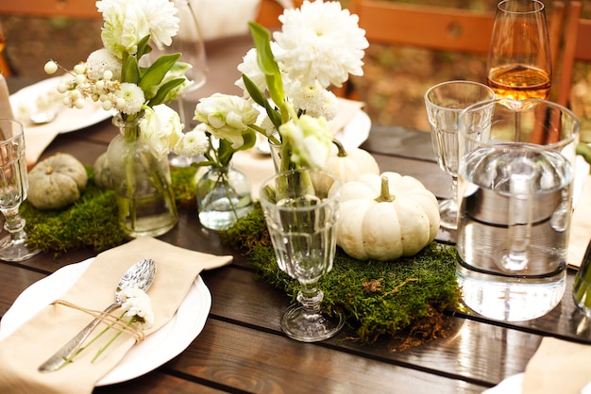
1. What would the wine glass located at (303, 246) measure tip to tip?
About 16.7 centimetres.
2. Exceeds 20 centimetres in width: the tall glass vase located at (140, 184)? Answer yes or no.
No.
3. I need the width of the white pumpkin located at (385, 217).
Roughly 10.8 centimetres.
